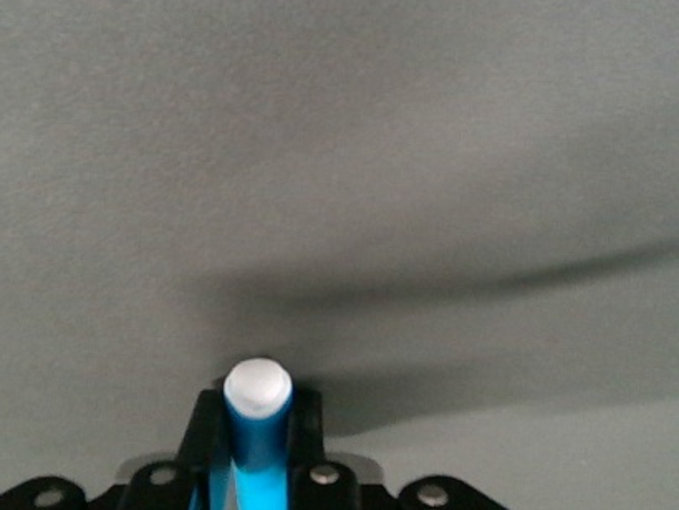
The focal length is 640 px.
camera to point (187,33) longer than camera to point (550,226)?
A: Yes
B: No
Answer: B
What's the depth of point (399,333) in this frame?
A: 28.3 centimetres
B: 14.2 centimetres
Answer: B
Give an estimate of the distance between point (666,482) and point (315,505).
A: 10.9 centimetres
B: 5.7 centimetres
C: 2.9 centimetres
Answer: A
